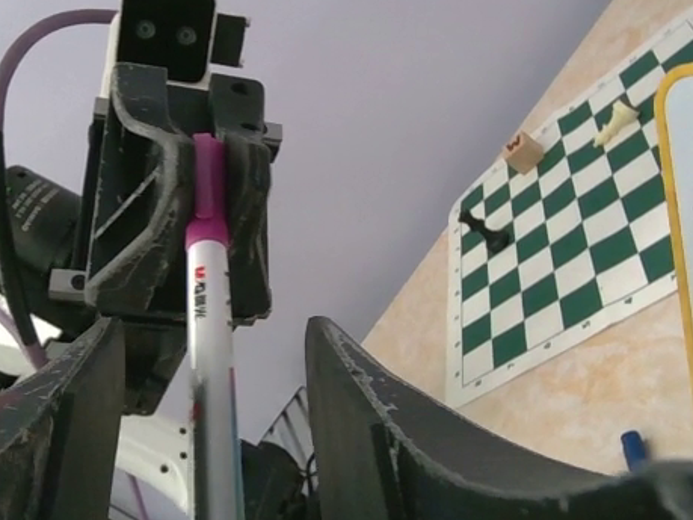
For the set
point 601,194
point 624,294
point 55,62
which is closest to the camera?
point 624,294

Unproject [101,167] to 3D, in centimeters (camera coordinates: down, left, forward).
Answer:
(-3.4, 9.0, 22.8)

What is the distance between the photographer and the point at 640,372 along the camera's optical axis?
48.8 centimetres

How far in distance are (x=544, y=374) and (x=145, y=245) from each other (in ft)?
1.478

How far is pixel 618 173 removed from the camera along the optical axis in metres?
0.633

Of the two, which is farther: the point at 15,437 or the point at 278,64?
the point at 278,64

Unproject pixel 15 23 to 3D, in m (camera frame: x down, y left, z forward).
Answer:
(-0.280, 0.390, 0.708)

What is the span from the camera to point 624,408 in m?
0.482

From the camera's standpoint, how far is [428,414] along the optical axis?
0.094 metres

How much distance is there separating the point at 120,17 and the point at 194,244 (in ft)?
0.512

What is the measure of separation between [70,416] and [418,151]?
822 mm

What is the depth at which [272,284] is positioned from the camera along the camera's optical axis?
0.864 m

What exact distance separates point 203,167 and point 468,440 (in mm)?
112

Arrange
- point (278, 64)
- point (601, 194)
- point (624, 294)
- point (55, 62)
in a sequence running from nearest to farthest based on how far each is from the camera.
point (624, 294), point (601, 194), point (55, 62), point (278, 64)

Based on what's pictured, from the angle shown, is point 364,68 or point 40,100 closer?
point 40,100

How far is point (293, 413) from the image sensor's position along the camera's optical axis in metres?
0.887

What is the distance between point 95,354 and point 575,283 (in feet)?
1.770

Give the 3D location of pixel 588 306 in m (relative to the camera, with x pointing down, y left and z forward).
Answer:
(0.036, -0.190, 0.565)

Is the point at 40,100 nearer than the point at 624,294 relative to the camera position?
No

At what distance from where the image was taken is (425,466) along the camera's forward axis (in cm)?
7.2

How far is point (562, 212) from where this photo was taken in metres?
0.667

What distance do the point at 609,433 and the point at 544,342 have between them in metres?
0.113

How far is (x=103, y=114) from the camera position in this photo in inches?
9.62
